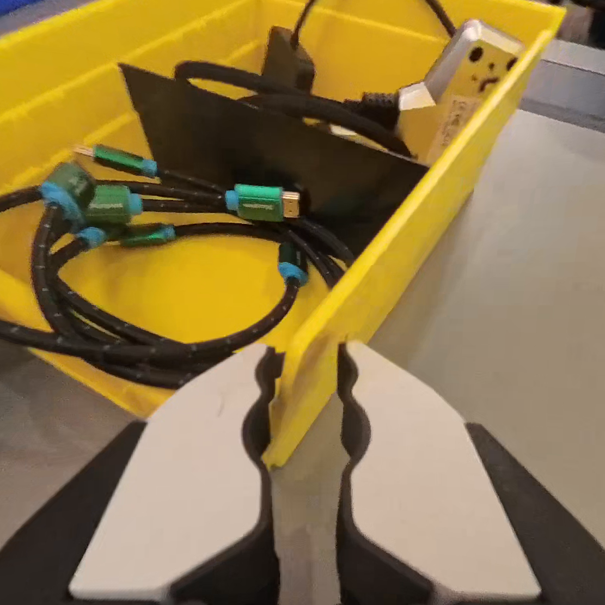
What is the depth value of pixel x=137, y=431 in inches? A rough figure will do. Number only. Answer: 3
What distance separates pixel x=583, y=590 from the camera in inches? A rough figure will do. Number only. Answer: 2
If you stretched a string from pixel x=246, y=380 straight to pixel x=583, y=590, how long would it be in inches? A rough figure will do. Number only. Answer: 3
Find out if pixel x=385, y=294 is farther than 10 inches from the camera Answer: no
